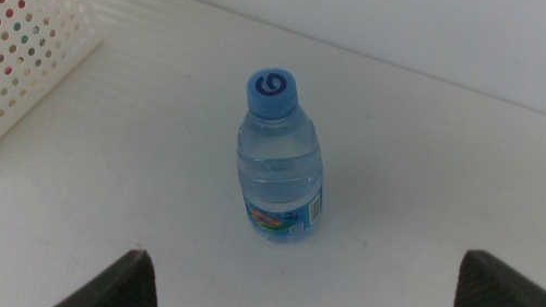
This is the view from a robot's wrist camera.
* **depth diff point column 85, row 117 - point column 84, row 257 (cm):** 9.6
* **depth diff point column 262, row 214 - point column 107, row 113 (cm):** -15.3
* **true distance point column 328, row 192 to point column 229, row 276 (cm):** 12.1
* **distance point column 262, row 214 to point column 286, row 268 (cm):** 6.8
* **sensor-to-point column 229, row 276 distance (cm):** 41.2
